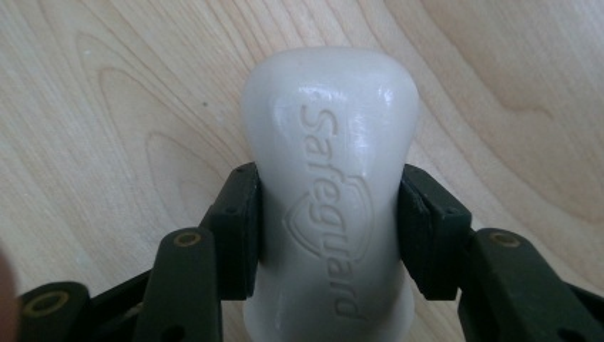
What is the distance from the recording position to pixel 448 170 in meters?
0.117

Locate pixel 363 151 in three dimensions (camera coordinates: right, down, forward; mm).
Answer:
(14, -4, 70)

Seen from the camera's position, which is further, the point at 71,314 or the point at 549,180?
the point at 549,180

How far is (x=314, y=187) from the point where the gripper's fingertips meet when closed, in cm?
4.3

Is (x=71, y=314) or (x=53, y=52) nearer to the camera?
(x=71, y=314)

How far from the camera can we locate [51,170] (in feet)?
0.382

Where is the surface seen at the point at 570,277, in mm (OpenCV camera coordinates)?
(104, 41, 119)

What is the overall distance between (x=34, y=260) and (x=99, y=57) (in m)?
0.081

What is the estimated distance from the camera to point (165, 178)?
117 millimetres

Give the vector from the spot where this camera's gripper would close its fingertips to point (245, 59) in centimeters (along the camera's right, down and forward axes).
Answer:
(-2.9, -4.8, 0.2)

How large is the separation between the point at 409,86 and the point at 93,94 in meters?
0.112

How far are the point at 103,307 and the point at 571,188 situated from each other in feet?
0.505

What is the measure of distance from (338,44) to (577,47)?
0.292ft

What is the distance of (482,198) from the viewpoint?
117mm

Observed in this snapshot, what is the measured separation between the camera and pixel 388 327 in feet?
0.250

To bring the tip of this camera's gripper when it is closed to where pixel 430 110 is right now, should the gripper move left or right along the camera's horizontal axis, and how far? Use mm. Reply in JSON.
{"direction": "right", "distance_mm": 40}

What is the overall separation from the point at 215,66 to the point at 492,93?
0.104 metres

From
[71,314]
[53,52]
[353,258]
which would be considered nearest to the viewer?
[71,314]

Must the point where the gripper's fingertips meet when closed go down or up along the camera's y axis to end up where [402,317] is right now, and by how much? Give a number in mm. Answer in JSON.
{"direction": "down", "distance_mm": 31}

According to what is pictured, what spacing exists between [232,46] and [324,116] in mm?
65

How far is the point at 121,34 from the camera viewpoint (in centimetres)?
11.4

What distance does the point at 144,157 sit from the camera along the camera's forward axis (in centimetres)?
11.6

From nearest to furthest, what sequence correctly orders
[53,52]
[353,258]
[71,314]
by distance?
[71,314], [353,258], [53,52]

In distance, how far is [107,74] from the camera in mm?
115

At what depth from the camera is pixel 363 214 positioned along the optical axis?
7.1cm

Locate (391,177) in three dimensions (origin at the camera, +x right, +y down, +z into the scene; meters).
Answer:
(0.022, 0.002, 0.076)

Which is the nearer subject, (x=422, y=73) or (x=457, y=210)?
(x=457, y=210)
